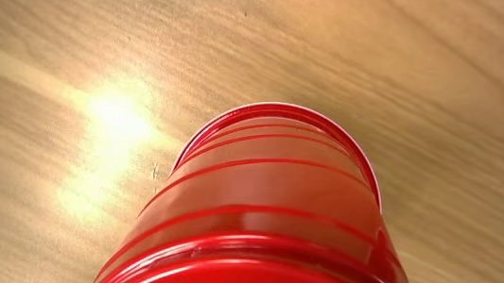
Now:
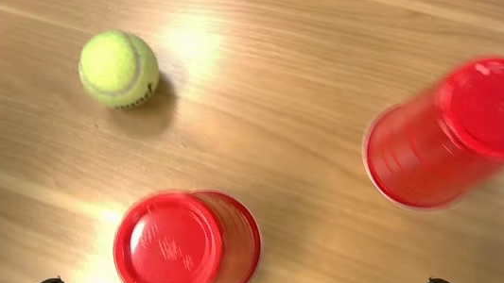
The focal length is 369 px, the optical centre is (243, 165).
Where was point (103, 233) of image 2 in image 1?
[102, 142]
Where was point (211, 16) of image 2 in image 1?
out of view
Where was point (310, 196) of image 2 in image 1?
[446, 132]
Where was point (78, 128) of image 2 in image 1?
out of view
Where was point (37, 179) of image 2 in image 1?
out of view
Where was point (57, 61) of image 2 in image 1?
out of view
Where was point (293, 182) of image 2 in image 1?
[423, 104]
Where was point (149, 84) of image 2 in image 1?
out of view
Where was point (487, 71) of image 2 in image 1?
out of view
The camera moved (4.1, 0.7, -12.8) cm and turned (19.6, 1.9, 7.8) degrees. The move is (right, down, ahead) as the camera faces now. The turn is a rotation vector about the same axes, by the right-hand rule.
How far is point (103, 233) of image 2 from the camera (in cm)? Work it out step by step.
Same point in image 1: (102, 142)
Lens distortion: small
With the camera's turn undone = (102, 142) rotated by (-19.6, -1.9, -7.8) degrees = (88, 293)
Shift in y = 293 - 233 = 60 px
Pixels from centre = 293 - 165 = 128 px
Depth = (focal length * move down - pixels from centre * move ahead) / shift = (369 * 0.7 - 128 * (-12.8)) / 60 = (258.3 - (-1638.4)) / 60 = 1896.7 / 60 = 31.6 cm
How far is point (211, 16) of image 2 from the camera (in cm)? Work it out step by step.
Same point in image 1: out of view, so can't triangulate
Estimated depth: about 35.7 cm
